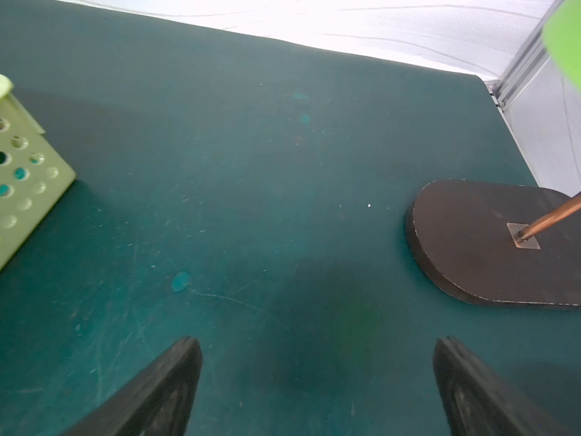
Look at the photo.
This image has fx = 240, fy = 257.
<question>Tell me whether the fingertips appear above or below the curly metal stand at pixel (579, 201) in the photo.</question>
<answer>In the photo, the fingertips are below the curly metal stand at pixel (579, 201).</answer>
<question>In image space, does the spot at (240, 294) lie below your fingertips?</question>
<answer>No.</answer>
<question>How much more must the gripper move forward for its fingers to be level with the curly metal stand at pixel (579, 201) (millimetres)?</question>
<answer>112 millimetres or so.</answer>
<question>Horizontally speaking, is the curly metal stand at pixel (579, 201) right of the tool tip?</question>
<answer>yes</answer>
